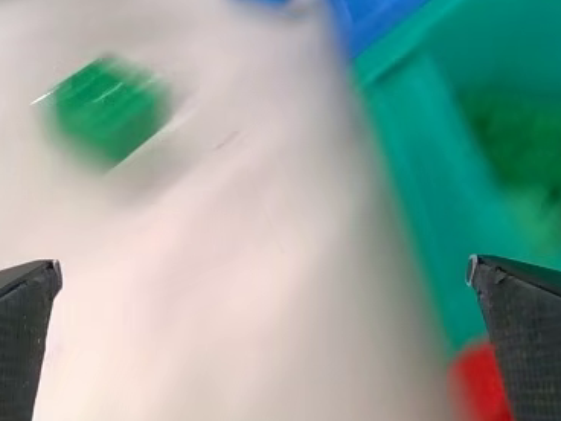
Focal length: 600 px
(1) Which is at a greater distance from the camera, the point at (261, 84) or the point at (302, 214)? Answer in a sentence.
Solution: The point at (261, 84) is farther.
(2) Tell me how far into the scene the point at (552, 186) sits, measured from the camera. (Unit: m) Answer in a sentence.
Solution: I'd say 0.222 m.
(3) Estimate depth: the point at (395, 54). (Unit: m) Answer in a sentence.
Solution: It's roughly 0.215 m from the lens.
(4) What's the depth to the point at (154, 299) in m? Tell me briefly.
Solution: Roughly 0.199 m.
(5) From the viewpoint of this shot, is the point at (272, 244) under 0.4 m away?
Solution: Yes
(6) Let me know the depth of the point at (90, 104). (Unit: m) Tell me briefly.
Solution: 0.215 m.
